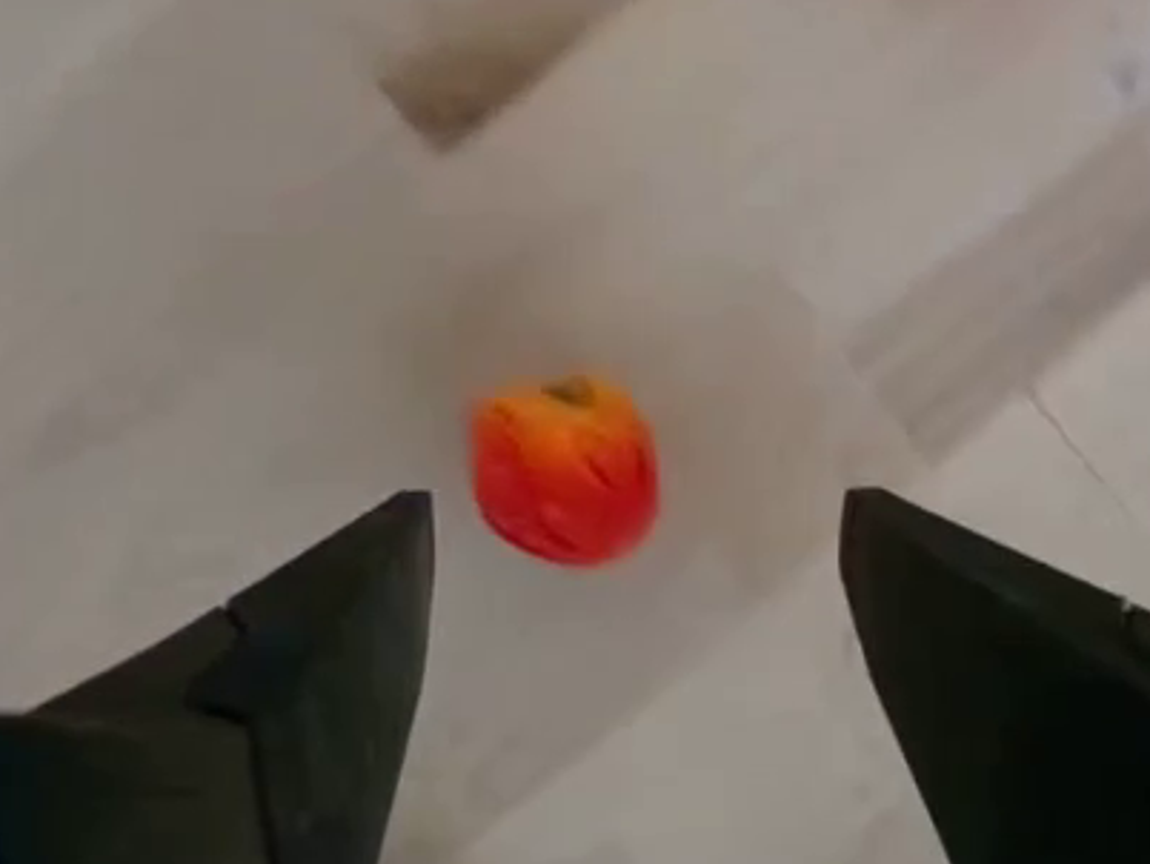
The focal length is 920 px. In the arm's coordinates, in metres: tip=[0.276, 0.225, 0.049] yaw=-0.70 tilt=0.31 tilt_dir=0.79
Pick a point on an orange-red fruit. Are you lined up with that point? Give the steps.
Orange-red fruit: at (564, 467)
Where the gripper would land: (615, 485)
Error right in the image ≈ -0.008 m
Error up in the image ≈ 0.003 m
Image right, in the arm's axes = (cos(yaw), sin(yaw)) = (cos(-0.70), sin(-0.70)) = (0.765, -0.644)
Image up, in the arm's axes = (-sin(yaw), cos(yaw)) = (0.644, 0.765)
Move = error right × image right + error up × image up = -0.008 × (0.765, -0.644) + 0.003 × (0.644, 0.765) = (-0.004, 0.007) m
Target = tip + move = (0.276, 0.225) + (-0.004, 0.007) = (0.272, 0.232) m
Distance to move = √((-0.004)² + 0.007²) = 0.008 m
Lined up (within 0.02 m)? 0.008 < 0.02, so yes
